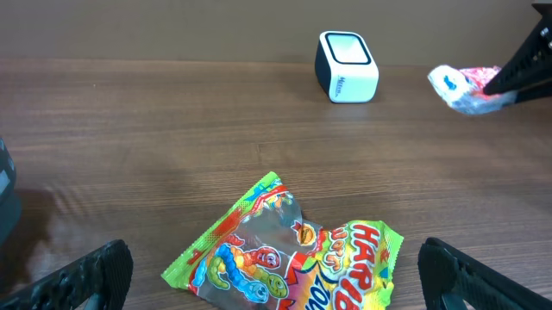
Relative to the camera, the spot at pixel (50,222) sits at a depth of 0.262 meters.
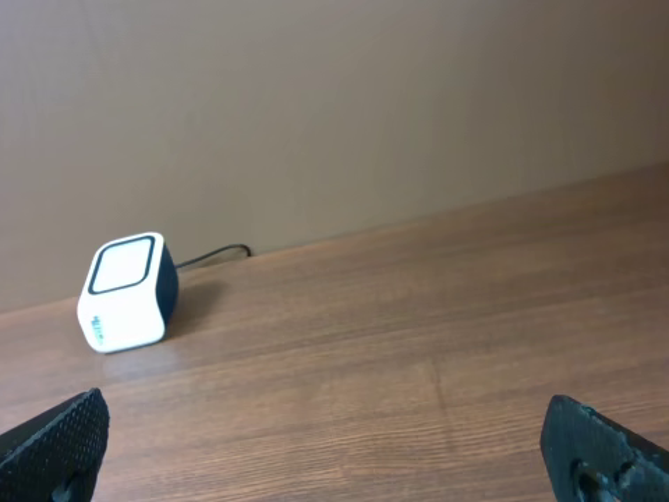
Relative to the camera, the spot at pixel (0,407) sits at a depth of 0.445 meters.
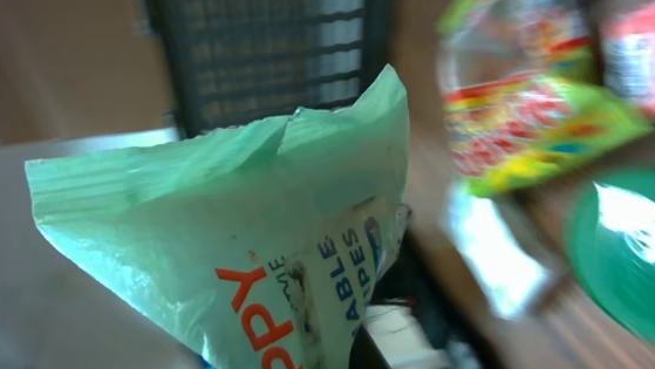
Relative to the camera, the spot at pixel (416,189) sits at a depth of 0.476 meters.
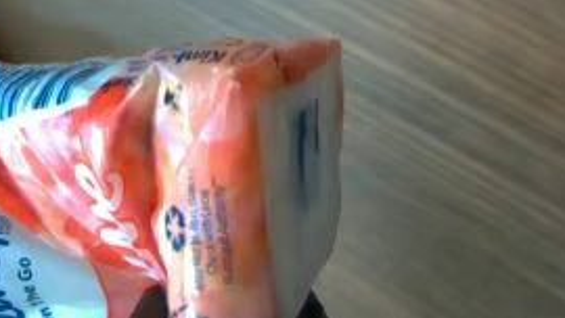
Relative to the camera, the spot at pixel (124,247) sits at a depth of 0.092 meters.
